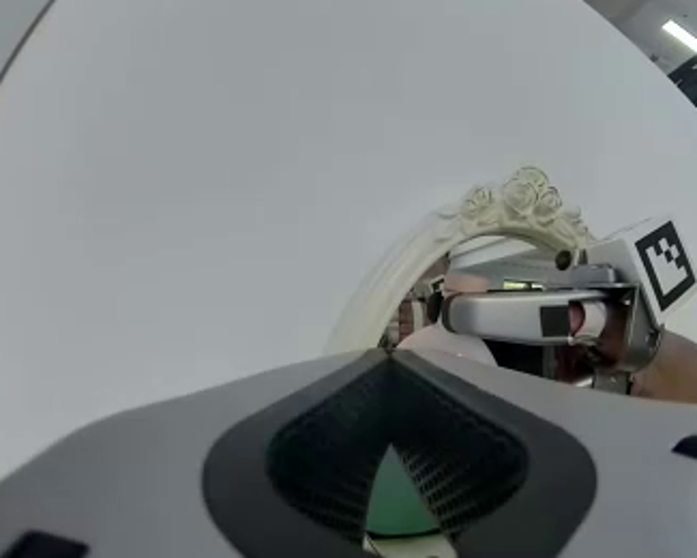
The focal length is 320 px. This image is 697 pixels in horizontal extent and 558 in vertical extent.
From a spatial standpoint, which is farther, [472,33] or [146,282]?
[472,33]

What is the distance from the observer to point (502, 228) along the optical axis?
0.40 m

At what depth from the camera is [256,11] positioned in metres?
0.43

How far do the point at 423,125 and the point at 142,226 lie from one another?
0.42m

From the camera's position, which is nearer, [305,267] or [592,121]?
[305,267]

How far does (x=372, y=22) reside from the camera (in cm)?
44.8

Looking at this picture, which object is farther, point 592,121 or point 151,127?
point 592,121

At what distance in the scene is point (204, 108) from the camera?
0.42 meters

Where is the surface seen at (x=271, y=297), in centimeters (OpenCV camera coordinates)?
(-9.5, 2.4, 40.8)

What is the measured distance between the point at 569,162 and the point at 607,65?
375 mm

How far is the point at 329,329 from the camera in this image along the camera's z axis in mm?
408

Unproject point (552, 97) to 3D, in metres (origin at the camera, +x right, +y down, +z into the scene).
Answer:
(0.387, -0.331, 0.471)

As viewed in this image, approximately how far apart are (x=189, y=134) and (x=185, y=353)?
11.44 inches

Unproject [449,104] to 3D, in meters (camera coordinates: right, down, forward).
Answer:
(0.159, -0.277, 0.448)

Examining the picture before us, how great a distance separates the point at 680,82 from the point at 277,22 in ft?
12.93

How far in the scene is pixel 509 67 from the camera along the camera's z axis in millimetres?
467

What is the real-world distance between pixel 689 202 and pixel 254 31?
1007mm

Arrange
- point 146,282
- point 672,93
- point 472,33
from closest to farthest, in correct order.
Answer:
point 146,282, point 472,33, point 672,93

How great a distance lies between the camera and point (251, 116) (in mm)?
423

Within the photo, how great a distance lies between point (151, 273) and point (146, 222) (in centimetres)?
6.8

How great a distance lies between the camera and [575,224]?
0.39m

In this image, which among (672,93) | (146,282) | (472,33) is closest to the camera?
(146,282)

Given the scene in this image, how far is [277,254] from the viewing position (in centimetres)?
41.3
